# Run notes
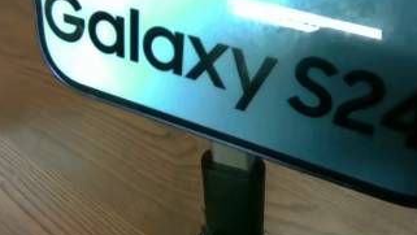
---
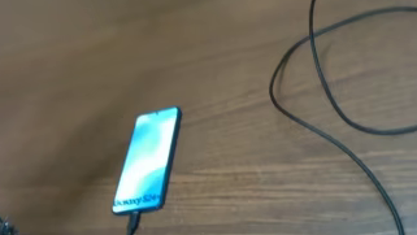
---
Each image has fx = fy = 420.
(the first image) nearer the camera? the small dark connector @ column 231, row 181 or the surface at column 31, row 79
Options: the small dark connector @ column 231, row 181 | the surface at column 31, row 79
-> the small dark connector @ column 231, row 181
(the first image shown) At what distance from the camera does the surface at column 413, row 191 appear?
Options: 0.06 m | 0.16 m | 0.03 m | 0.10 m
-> 0.06 m
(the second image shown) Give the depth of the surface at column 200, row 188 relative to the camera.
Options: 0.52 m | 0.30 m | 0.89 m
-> 0.52 m
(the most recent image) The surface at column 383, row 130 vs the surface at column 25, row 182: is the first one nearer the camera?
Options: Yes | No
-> Yes
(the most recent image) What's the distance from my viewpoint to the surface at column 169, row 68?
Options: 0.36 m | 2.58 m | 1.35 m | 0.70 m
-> 0.70 m
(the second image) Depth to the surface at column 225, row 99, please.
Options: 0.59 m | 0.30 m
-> 0.59 m
